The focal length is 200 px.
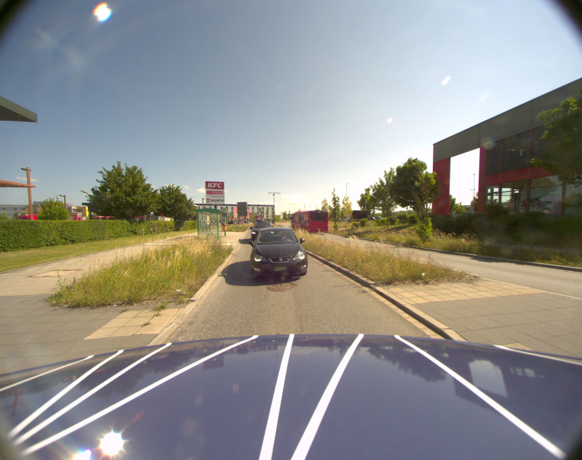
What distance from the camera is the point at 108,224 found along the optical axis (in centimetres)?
1511

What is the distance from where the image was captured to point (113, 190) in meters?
17.2

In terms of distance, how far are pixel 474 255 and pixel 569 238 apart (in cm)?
770

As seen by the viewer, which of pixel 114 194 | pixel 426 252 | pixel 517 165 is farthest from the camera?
pixel 517 165

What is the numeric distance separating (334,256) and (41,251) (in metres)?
14.2

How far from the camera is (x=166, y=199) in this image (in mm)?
26354

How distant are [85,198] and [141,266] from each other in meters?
16.7

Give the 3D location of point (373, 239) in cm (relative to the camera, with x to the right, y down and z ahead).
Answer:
(709, 59, 1793)

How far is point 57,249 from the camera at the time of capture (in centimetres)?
1078

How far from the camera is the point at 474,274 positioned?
6.52 meters

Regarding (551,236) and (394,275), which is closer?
(394,275)

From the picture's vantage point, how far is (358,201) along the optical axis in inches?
1312

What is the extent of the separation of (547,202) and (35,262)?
113 ft

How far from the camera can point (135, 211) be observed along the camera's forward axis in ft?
59.6

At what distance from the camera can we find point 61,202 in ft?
104

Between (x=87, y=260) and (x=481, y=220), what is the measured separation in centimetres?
2617

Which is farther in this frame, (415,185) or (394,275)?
(415,185)

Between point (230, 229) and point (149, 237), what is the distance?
480 inches

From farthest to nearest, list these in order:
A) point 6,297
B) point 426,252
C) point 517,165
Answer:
point 517,165, point 426,252, point 6,297

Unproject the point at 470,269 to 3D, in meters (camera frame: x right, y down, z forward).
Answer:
(6.39, 1.33, 7.32)

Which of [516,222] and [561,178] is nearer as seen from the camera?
[561,178]

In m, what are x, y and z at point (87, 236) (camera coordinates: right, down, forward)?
(-13.26, 0.25, 13.24)

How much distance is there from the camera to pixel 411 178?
833 inches
